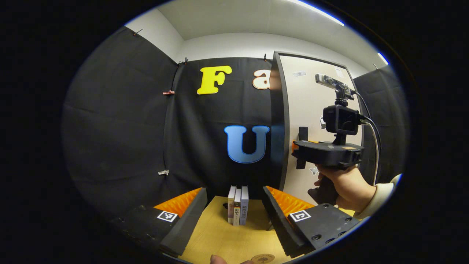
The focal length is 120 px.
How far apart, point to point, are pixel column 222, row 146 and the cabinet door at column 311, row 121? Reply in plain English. About 0.608 m, straight-line.
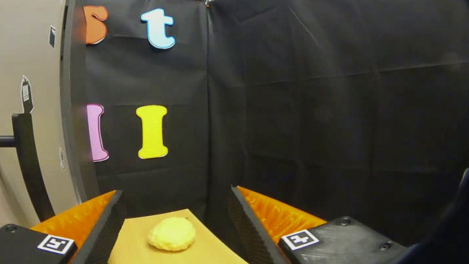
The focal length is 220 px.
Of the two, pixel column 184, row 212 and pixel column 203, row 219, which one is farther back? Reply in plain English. Pixel column 203, row 219 is further.
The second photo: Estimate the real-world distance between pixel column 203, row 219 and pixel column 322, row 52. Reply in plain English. approx 0.345 m
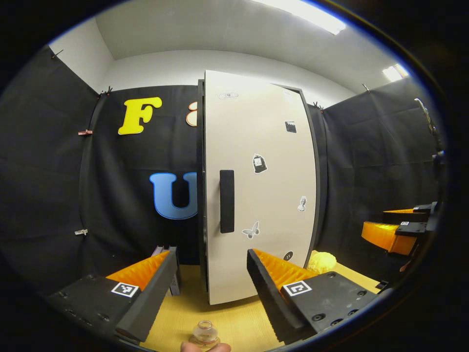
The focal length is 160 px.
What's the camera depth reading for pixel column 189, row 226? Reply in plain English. Looks like 0.794 m.
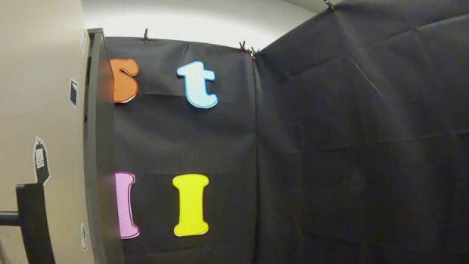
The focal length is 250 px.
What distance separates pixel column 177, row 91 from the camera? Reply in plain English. Close to 0.307 m.
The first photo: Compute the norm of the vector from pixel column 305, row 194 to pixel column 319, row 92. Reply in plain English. My estimate is 0.429 m.
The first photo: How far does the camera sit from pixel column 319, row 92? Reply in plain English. Approximately 0.314 m.
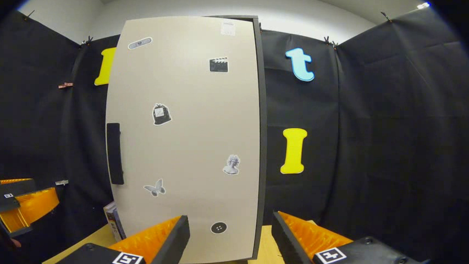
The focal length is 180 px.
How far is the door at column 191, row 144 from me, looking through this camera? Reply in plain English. Somewhere near 0.099 m.
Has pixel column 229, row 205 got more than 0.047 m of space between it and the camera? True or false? true
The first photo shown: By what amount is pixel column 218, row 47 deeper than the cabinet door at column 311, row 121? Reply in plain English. The gap is 0.553 m.
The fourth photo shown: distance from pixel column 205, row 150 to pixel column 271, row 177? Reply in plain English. Roughly 0.091 m.
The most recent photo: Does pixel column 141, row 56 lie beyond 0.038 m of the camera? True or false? true
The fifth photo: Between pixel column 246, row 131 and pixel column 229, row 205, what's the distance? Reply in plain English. Approximately 0.055 m.
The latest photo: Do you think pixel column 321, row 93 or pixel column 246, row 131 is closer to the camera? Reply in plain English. Pixel column 246, row 131 sits closer.
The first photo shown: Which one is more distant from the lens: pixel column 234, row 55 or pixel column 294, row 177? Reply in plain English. Pixel column 234, row 55 sits farther back.
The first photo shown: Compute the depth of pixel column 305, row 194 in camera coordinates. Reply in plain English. About 0.317 m.
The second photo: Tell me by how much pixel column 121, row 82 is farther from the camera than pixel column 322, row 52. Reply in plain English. About 0.068 m.
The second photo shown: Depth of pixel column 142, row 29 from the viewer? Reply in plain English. Its depth is about 0.253 m.
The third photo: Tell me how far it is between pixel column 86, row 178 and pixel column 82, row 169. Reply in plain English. Roughly 0.066 m.
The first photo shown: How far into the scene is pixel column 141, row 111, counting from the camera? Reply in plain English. 0.560 m or so.
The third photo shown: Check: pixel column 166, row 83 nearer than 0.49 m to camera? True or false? false
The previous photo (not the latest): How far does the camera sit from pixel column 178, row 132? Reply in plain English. Roughly 0.292 m.
